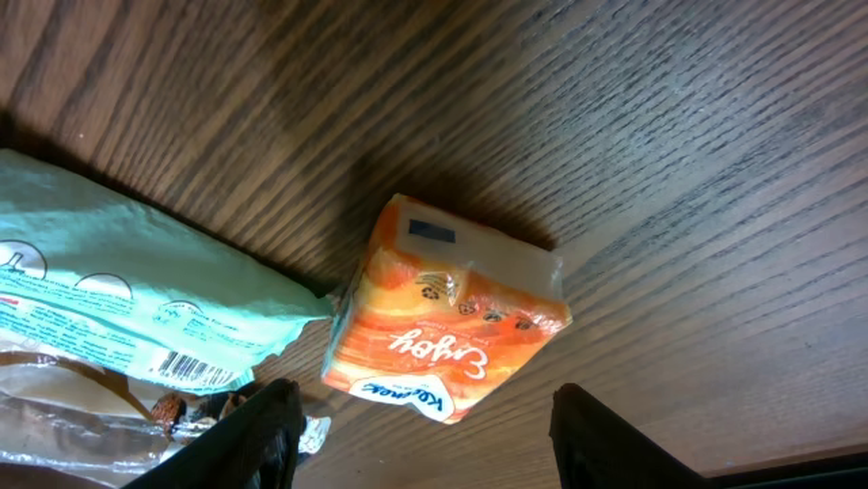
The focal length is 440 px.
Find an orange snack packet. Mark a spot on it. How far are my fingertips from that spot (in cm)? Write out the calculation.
Where the fingertips would meet: at (429, 404), depth: about 9.5 cm
Orange snack packet: at (453, 307), depth: about 11.2 cm
Forward = object depth - fingertip depth = 11.2 - 9.5 = 1.7 cm
Right of the fingertips: about 0.6 cm
Down from the fingertips: about -1.8 cm
Straight-line distance = sqrt(forward^2 + right^2 + down^2) = sqrt(1.7^2 + 0.6^2 + (-1.8)^2) = 2.5 cm
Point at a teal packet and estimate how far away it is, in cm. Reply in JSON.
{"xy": [128, 291], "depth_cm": 11.7}
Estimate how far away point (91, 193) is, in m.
0.117
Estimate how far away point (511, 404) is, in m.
0.198
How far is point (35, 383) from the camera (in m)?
0.176
